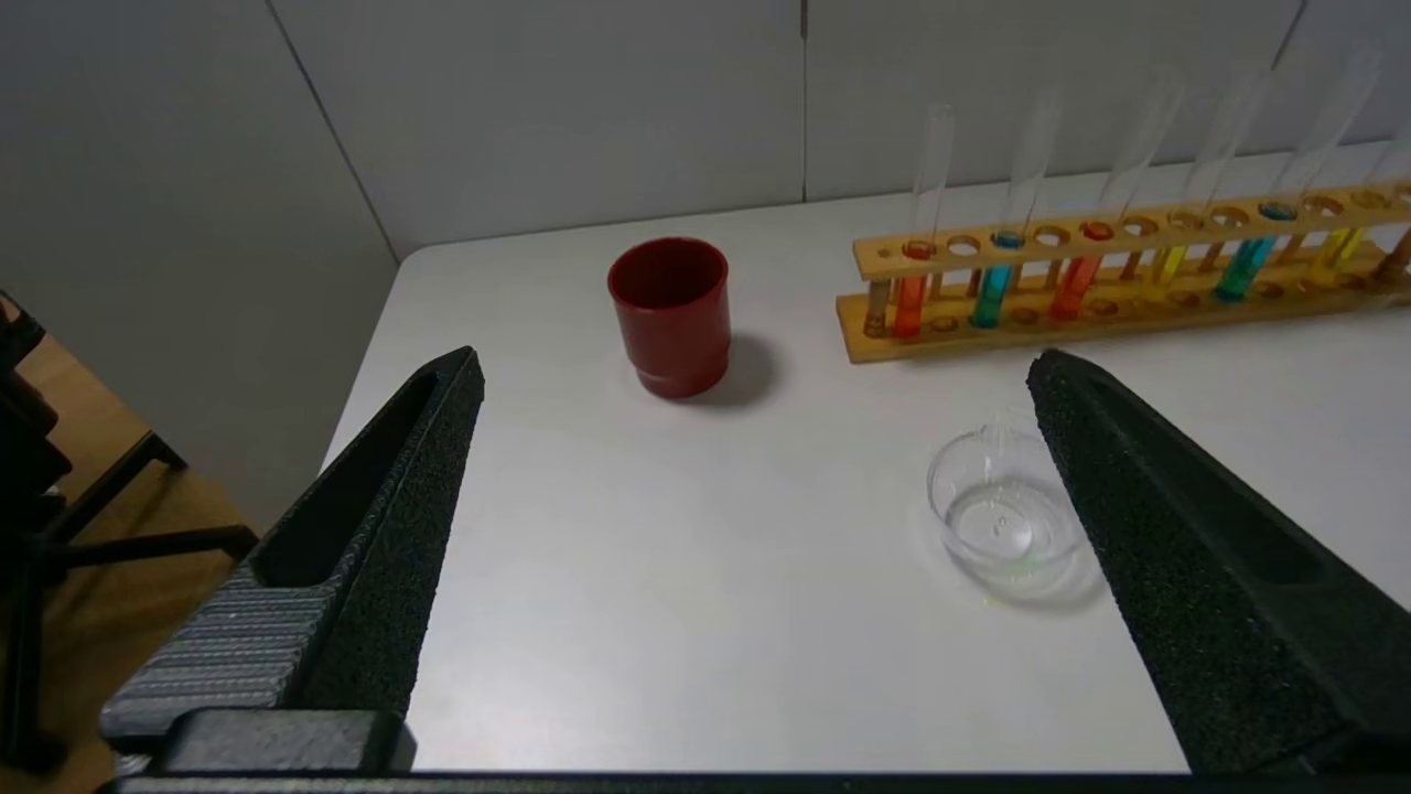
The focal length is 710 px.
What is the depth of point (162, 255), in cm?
70.0
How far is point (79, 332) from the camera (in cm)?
77.5
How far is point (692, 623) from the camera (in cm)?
40.1
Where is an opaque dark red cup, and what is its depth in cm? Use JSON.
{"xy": [668, 274], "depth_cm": 51.8}
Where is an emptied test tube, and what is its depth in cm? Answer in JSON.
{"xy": [1169, 86], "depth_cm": 60.8}
